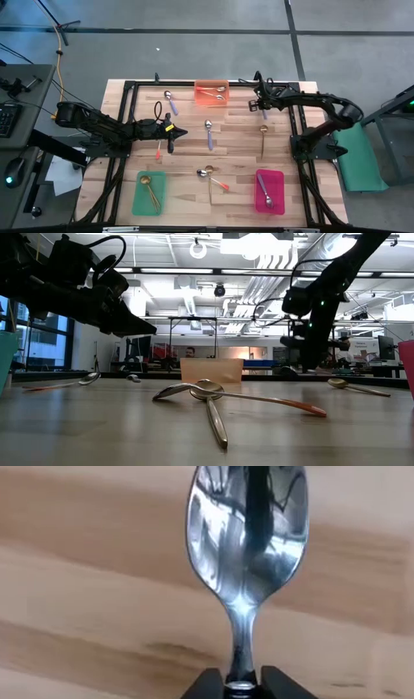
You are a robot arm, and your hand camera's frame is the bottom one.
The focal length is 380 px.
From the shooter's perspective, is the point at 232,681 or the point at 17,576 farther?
the point at 17,576

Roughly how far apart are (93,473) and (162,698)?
0.309 ft

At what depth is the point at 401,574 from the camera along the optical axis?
0.495 ft

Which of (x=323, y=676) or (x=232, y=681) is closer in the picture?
(x=232, y=681)

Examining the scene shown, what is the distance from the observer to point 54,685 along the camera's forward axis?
142mm

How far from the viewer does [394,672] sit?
0.14 m

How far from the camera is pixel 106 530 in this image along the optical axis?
0.15 m

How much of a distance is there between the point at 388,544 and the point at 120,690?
119mm

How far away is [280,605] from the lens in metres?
0.15

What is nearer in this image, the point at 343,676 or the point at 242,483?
the point at 242,483

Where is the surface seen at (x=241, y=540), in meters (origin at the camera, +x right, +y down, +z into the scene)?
(0.009, -0.011, 0.104)

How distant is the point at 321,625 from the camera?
0.15 meters

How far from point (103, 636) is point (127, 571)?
2.7cm

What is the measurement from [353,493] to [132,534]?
90 millimetres

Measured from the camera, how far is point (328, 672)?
0.14m

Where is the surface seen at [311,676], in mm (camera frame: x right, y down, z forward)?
(40, 36, 143)

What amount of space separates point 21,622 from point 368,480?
149mm

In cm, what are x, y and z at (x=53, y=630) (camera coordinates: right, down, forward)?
(-6.0, 1.9, 14.6)

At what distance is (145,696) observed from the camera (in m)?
0.14

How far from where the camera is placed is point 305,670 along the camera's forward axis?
0.14 meters

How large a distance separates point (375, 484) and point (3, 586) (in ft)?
0.51
